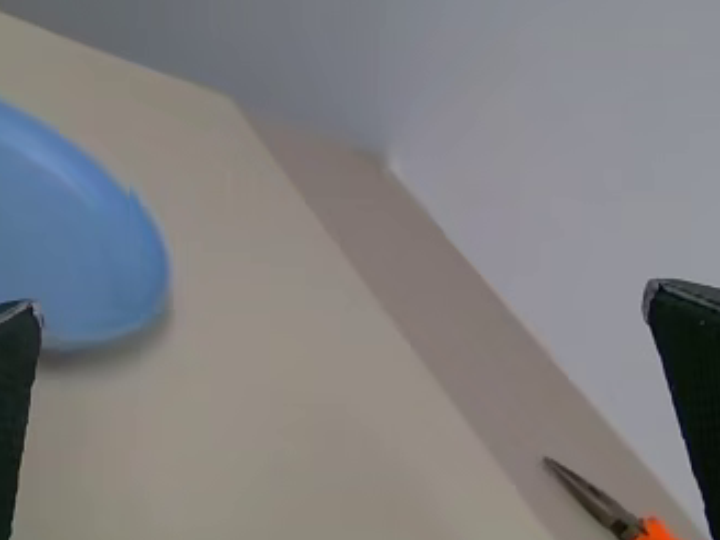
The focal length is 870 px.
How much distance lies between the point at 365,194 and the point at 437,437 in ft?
1.08

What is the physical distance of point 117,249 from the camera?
44.4 cm

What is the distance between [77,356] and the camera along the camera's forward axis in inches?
14.65

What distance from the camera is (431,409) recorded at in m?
0.53

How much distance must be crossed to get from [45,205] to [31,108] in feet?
0.41

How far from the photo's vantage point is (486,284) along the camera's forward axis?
0.80 meters

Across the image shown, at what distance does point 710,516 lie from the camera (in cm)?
9.3

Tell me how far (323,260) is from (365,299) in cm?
4.2

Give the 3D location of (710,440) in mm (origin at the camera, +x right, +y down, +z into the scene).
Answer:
(35, 17, 92)

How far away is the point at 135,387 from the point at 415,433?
18.2 centimetres

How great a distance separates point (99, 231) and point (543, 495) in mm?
306

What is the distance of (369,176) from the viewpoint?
0.84 m

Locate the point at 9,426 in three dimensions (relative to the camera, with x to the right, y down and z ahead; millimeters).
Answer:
(-36, 16, 86)

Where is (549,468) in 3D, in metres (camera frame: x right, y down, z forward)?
(0.121, 0.128, 0.573)

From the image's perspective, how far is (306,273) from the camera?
58.1 centimetres

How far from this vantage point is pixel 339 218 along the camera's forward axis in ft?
2.31

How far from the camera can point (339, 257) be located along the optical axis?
63.8 centimetres
